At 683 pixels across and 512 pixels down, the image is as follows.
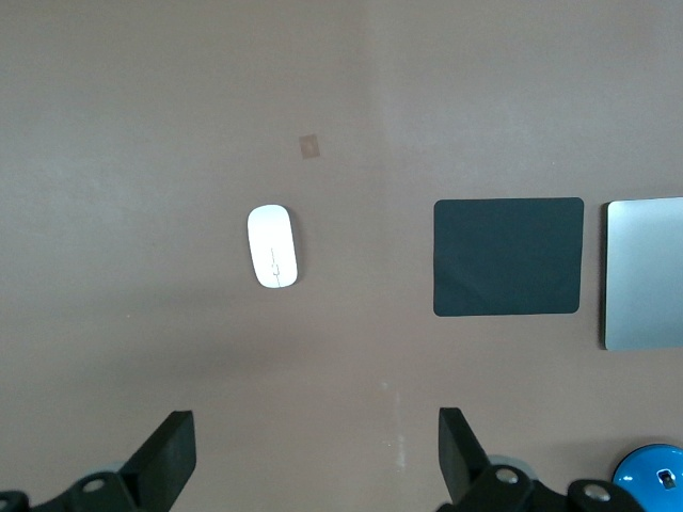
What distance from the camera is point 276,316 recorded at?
58.2 cm

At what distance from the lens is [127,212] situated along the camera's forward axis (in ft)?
1.843

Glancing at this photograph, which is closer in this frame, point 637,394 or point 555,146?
point 555,146

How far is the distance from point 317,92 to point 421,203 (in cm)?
20.1

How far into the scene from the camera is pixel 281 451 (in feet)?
1.993

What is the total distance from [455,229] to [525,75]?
0.730 ft

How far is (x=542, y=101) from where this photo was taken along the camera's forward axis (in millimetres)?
547

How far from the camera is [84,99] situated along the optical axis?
0.542 metres

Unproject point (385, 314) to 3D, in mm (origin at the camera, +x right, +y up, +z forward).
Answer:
(57, -75, 582)

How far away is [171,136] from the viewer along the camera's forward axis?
1.801ft

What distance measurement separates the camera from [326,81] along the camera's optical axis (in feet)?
1.777

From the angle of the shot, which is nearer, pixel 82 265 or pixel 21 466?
pixel 82 265

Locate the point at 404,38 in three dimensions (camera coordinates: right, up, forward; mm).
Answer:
(78, 289, 535)

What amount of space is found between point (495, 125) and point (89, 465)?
0.759 metres

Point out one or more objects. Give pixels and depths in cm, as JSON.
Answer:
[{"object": "mat", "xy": [509, 257], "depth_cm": 57.2}, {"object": "mouse", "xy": [273, 245], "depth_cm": 56.1}]

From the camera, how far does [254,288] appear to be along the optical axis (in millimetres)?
577

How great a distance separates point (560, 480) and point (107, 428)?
67.9 centimetres
